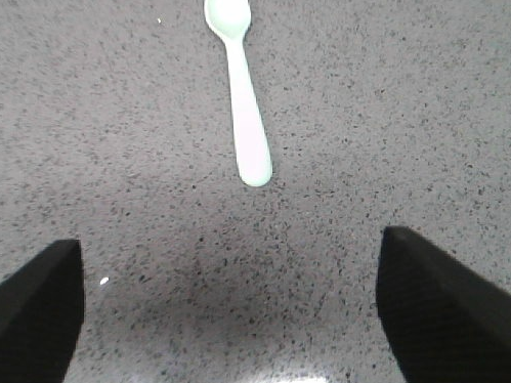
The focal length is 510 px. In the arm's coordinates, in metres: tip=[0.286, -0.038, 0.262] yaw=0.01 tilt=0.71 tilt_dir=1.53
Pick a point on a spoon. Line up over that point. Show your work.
Spoon: pixel (226, 11)
Spot straight below the gripper: (206, 294)
Offset right in the image ≈ 0.011 m
Offset up in the image ≈ 0.190 m
Image right, in the arm's axes = (cos(yaw), sin(yaw)) = (cos(0.01), sin(0.01)) = (1.000, 0.010)
Image up, in the arm's axes = (-sin(yaw), cos(yaw)) = (-0.010, 1.000)
Move = offset right × image right + offset up × image up = 0.011 × (1.000, 0.010) + 0.190 × (-0.010, 1.000) = (0.009, 0.190) m
New position = tip + move = (0.286, -0.038) + (0.009, 0.190) = (0.295, 0.152) m
Distance to move = √(0.009² + 0.190²) = 0.190 m
Lined up to begin with (within 0.02 m)? 0.190 ≥ 0.02, so no
